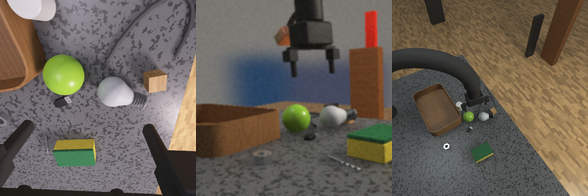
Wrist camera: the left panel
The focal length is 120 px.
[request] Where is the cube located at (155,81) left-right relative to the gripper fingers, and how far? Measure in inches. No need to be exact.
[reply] right by 4 in
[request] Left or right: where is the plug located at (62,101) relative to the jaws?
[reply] left
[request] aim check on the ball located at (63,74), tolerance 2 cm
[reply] no
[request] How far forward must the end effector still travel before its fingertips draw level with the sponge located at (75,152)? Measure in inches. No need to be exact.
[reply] approximately 3 in
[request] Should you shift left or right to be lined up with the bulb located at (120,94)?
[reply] right
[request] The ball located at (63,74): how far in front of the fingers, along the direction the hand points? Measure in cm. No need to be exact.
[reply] approximately 6 cm
